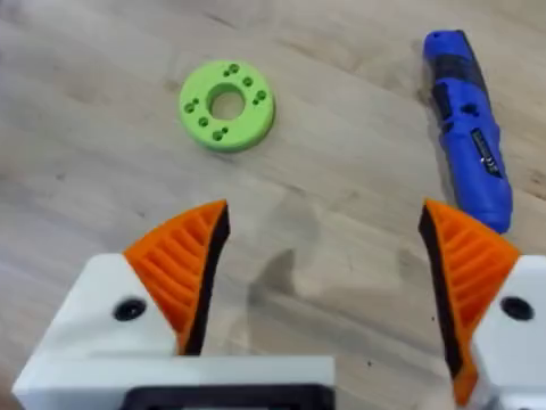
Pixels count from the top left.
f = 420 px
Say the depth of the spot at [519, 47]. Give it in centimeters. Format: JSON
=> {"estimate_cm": 40}
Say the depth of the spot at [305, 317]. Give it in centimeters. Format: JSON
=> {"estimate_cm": 45}
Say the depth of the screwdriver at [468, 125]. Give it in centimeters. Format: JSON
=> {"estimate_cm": 34}
